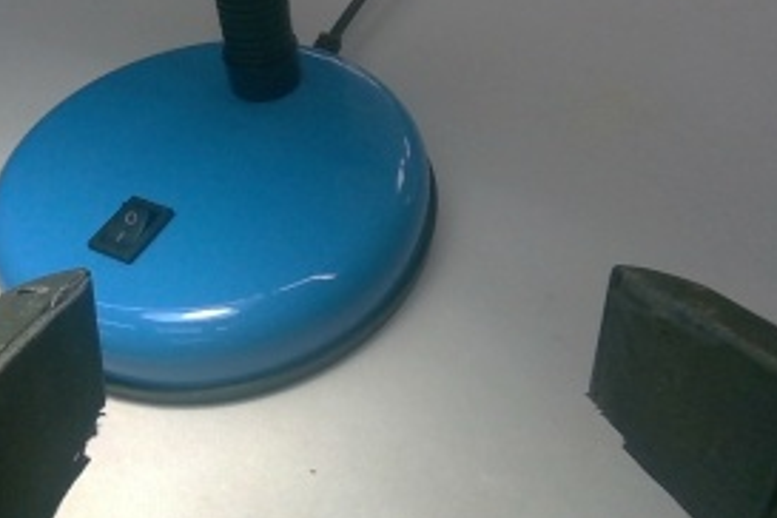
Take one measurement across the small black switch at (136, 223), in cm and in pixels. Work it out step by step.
True span ≈ 1.9 cm
Edges: (106, 254), (154, 206)
Span in pixels = √((154 − 106)² + (254 − 206)²) = 68 px
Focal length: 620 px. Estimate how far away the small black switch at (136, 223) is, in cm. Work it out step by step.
Depth = focal length × true span ÷ span in pixels = 620 × 1.9 ÷ 68 = 17.3 cm
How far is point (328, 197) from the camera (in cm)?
17.3
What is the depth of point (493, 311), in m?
0.17
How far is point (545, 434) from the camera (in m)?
0.15
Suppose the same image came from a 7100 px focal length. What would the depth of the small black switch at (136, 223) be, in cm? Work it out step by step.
Depth = focal length × true span ÷ span in pixels = 7100 × 1.9 ÷ 68 = 198.4 cm
